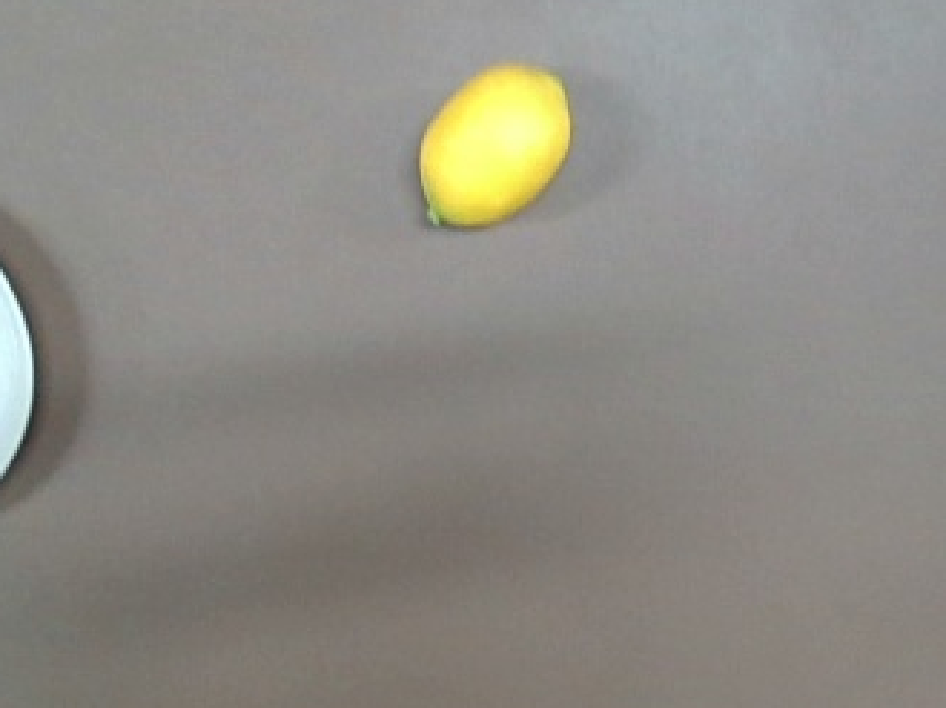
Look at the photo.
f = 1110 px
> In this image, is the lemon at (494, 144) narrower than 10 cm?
Yep
